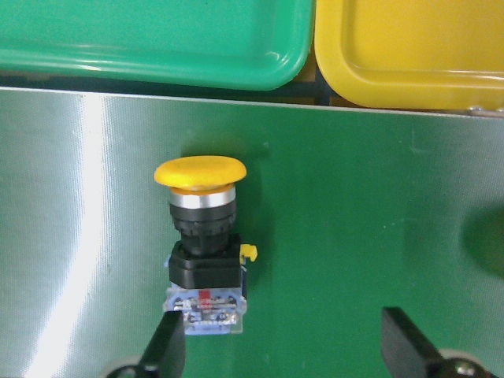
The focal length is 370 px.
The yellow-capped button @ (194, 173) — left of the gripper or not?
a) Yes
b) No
a
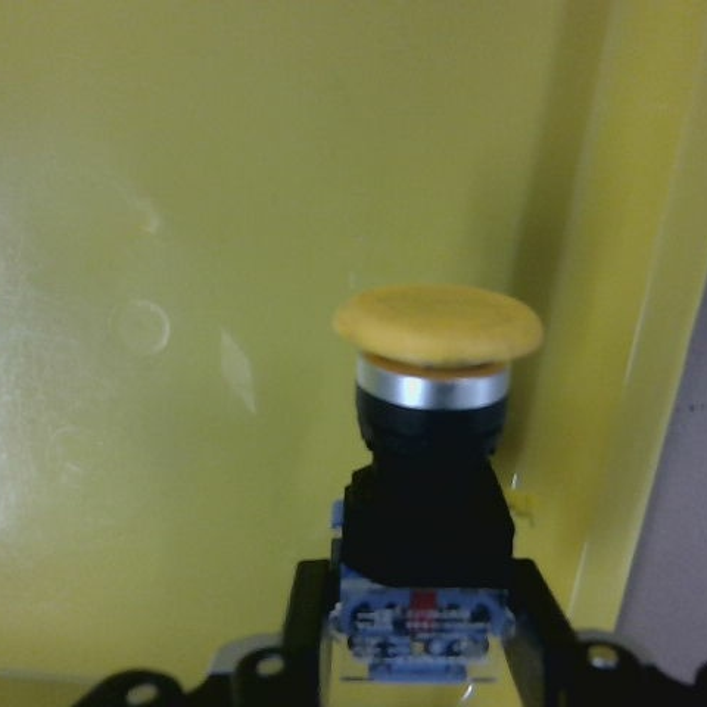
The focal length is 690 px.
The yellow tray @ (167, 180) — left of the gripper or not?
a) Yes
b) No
a
